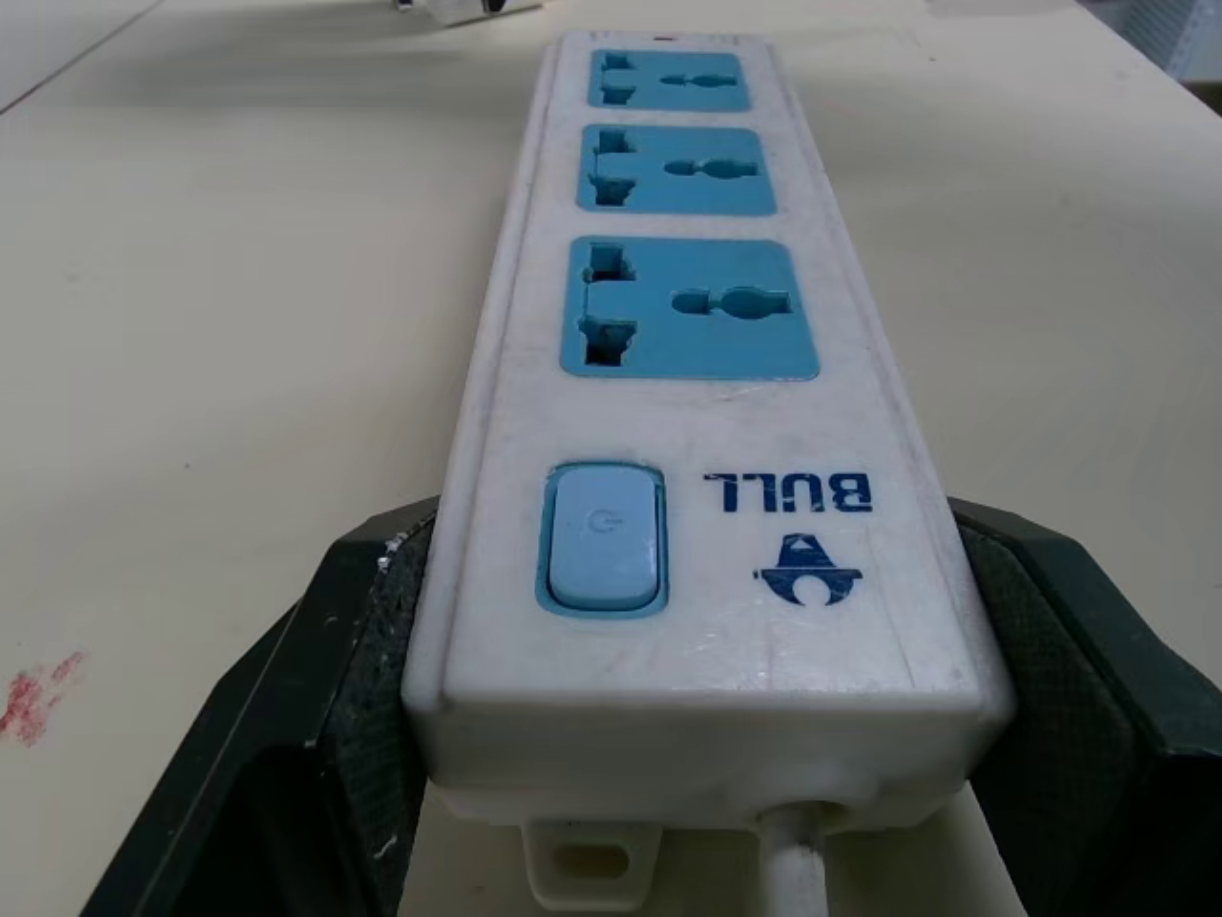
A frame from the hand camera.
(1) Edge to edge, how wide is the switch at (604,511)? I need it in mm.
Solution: 11 millimetres
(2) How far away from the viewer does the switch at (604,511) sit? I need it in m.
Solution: 0.078 metres
